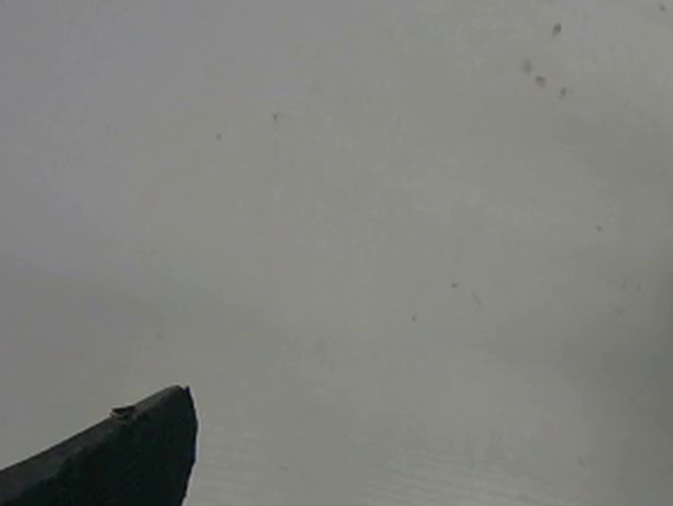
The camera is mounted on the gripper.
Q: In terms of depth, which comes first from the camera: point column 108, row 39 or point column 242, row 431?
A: Point column 242, row 431.
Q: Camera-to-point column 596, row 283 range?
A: 0.432 m.
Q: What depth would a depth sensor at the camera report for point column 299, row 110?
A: 0.463 m.
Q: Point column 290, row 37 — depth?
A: 0.481 m.
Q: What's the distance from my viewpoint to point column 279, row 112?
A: 0.462 m.
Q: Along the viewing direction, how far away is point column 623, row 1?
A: 0.505 m.
